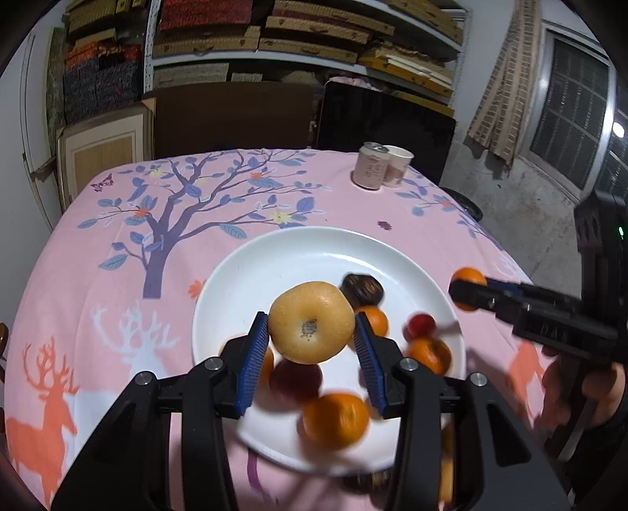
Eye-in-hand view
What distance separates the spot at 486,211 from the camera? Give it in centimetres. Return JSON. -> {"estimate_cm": 130.0}
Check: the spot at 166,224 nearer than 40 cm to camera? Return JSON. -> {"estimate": true}
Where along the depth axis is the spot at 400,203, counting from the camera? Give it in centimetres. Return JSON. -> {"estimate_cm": 46.4}
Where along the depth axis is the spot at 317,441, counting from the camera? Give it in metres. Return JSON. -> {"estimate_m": 0.126}
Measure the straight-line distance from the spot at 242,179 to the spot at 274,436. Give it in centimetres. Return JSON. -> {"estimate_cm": 41.1}
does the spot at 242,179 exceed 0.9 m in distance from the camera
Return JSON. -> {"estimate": false}
